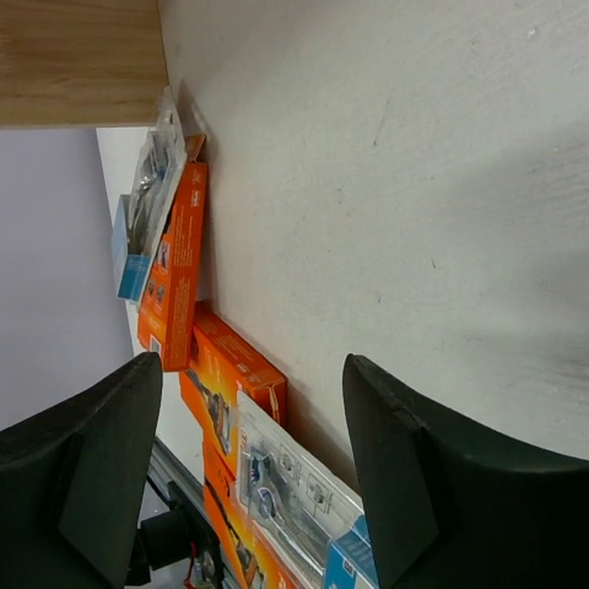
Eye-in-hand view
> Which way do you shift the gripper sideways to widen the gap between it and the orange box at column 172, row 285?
right
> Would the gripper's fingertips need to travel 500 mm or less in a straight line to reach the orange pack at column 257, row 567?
yes
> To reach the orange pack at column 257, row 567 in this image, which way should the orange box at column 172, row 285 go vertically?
down
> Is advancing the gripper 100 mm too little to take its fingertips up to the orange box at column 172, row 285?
yes
